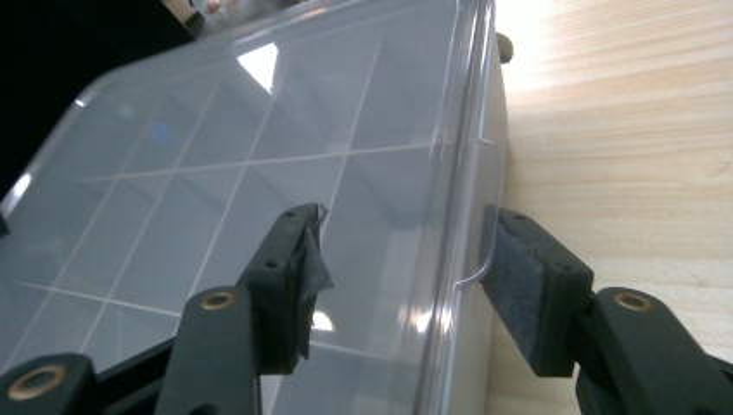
**What distance separates pixel (688, 213) from the camera?**
5.9 inches

**What distance separates pixel (557, 132) from the camera?**
7.5 inches

**What distance separates pixel (714, 303) from the camera?**
5.3 inches

**What distance separates pixel (607, 234) from the camera?**
6.3 inches

